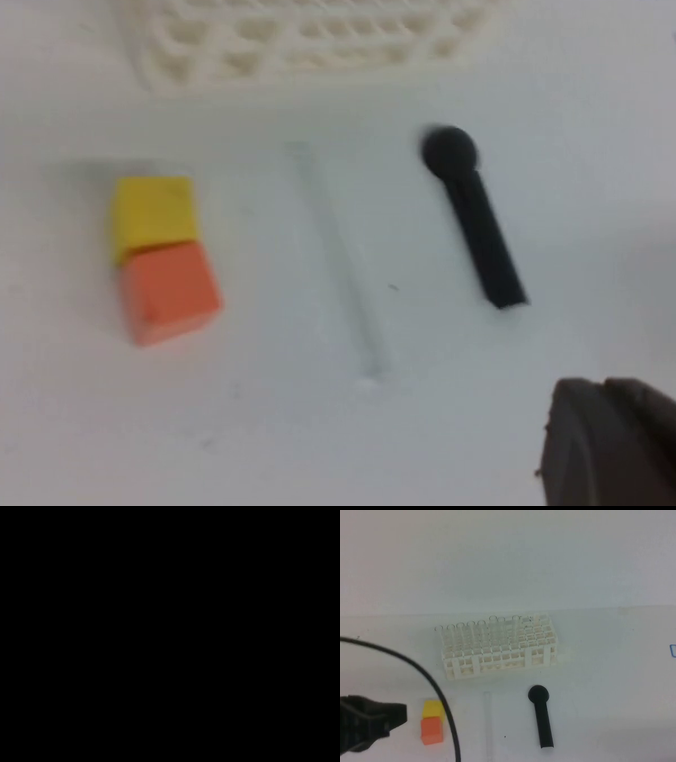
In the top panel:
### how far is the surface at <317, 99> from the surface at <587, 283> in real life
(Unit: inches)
Roughly 8 inches.

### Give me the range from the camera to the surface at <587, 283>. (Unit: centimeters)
The camera is 43 centimeters from the surface at <587, 283>.

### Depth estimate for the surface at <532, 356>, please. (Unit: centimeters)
40 centimeters.

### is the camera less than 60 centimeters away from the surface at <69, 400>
Yep

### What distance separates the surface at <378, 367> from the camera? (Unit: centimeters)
Roughly 37 centimeters from the viewpoint.

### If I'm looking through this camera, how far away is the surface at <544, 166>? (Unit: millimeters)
The camera is 475 millimeters from the surface at <544, 166>.

